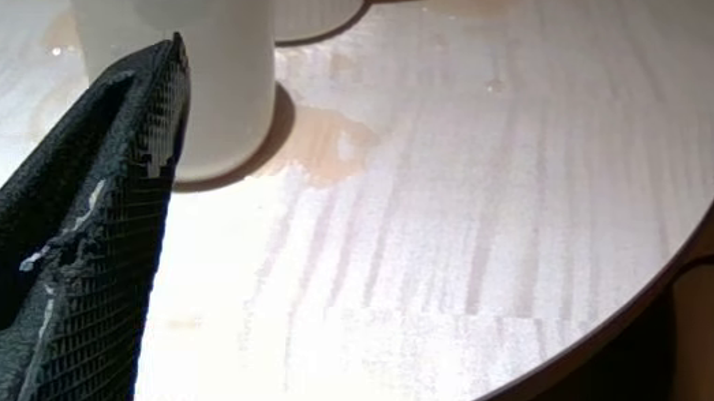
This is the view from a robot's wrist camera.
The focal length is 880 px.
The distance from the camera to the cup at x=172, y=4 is 12 inches.
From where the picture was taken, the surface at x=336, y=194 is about 14 inches away.
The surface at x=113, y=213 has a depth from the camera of 4 inches.
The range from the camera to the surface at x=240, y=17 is 12 inches.
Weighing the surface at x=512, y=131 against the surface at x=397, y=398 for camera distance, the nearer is the surface at x=397, y=398.
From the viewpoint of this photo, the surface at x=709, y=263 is 28 inches away.
